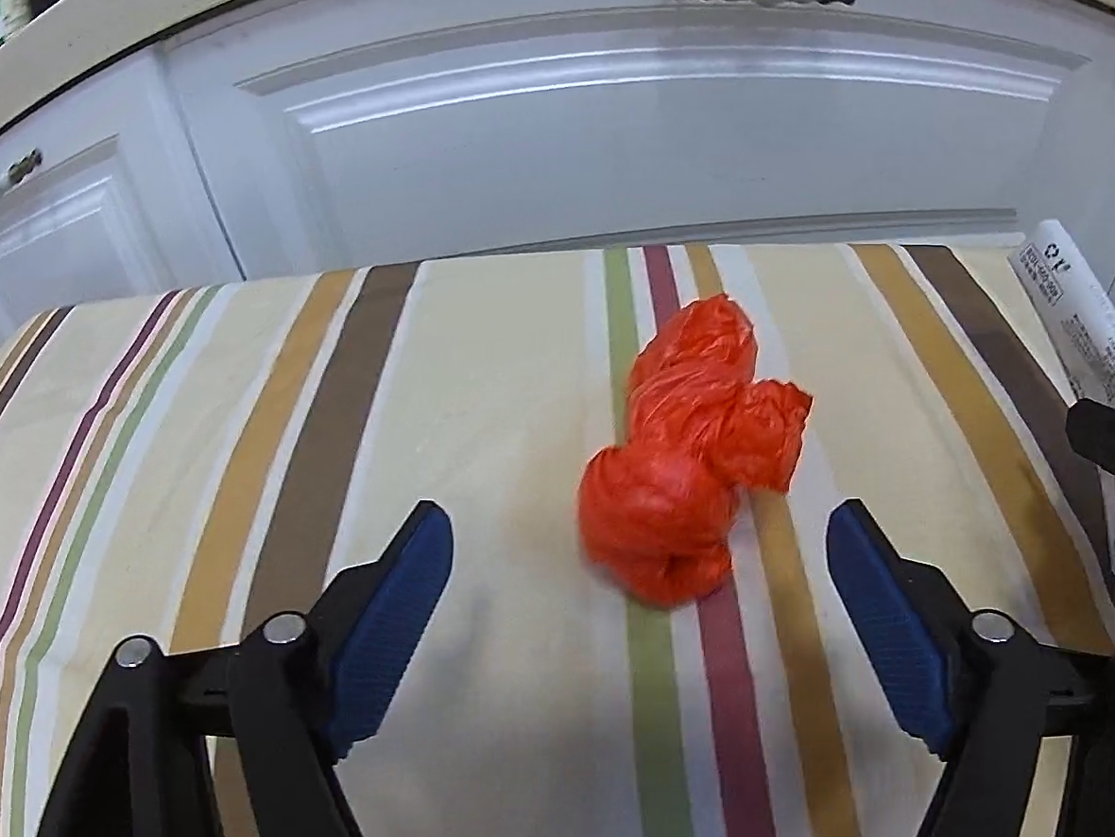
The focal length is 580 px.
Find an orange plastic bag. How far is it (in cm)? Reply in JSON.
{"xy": [658, 501], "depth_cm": 13.6}
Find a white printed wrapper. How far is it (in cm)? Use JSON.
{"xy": [1104, 369], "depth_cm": 14.8}
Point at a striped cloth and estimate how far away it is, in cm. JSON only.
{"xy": [590, 783], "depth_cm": 11.3}
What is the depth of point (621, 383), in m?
0.22
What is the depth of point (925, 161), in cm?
41.5
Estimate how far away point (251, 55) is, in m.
0.27
